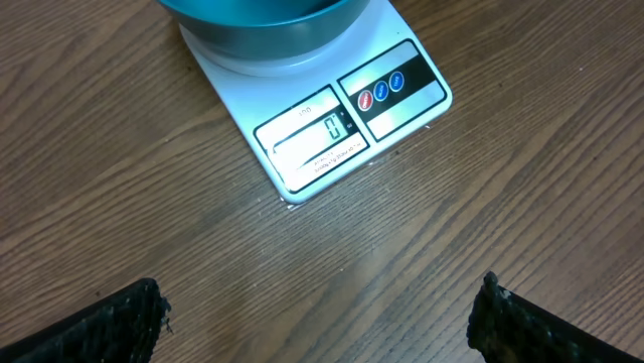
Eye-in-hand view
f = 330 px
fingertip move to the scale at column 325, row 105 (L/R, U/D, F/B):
Right: 0.1 in, then up: 0.7 in, then forward: 6.6 in.
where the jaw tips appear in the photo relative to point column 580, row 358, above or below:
Above.
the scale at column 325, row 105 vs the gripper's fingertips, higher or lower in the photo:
Higher.
